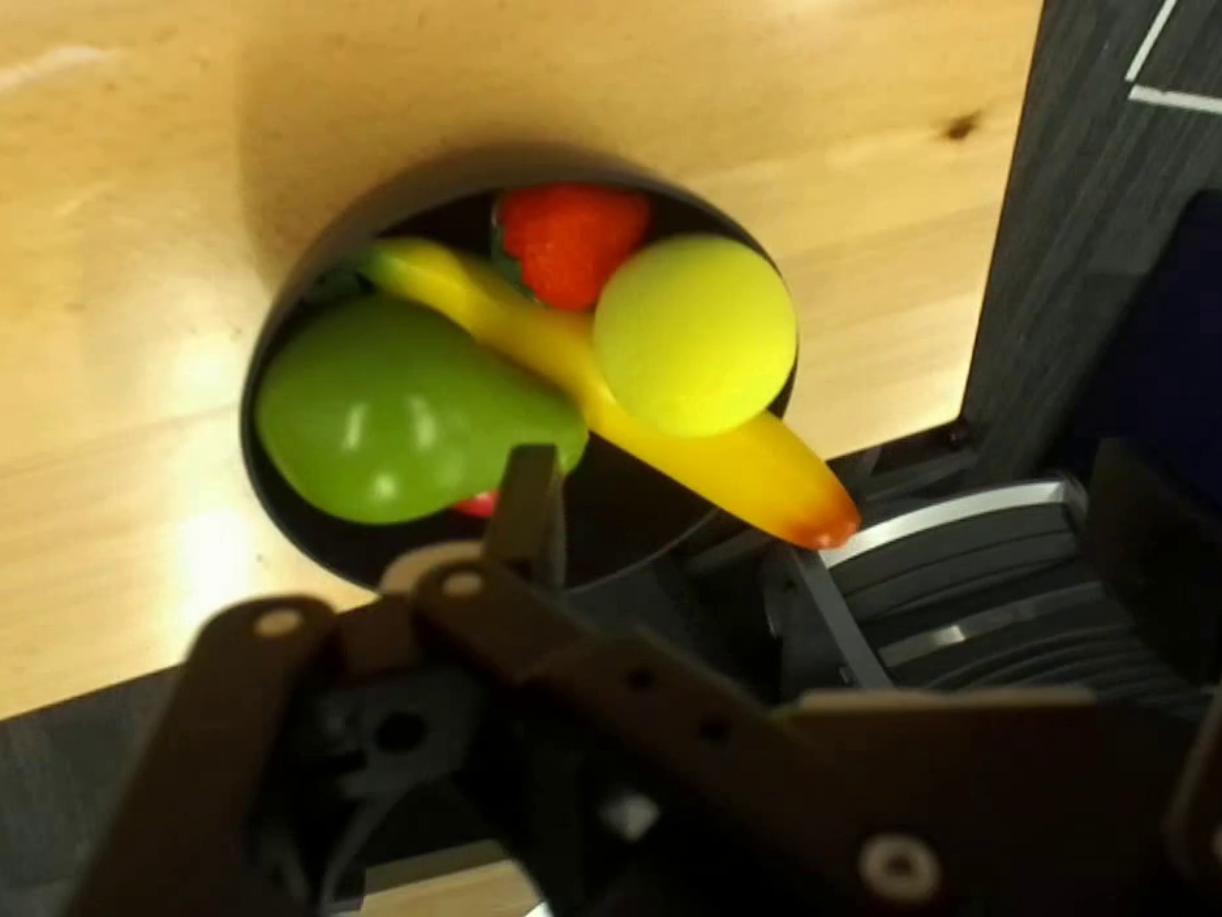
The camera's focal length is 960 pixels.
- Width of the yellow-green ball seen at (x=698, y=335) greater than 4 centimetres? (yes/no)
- Yes.
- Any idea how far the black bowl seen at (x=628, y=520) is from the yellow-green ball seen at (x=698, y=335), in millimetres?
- 92 millimetres.
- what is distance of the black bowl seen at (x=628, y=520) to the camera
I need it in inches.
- 13.6 inches.
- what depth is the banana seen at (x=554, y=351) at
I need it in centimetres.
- 30.5 centimetres.
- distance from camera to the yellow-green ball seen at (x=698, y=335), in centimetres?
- 28.0 centimetres.
